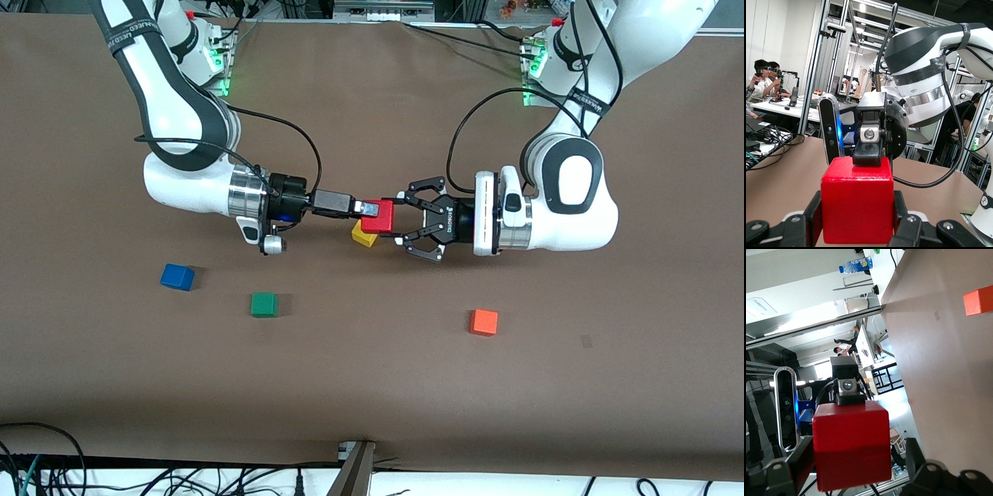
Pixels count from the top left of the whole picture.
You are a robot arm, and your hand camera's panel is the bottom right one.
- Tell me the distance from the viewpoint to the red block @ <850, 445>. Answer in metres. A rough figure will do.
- About 0.15 metres.
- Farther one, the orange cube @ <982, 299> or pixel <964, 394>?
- Pixel <964, 394>.
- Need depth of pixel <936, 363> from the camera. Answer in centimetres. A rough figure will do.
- About 79 centimetres.
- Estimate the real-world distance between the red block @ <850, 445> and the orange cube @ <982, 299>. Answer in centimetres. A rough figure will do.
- About 41 centimetres.
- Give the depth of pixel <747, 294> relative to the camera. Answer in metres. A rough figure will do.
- About 2.43 metres.
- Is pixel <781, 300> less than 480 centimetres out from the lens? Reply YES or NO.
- YES.
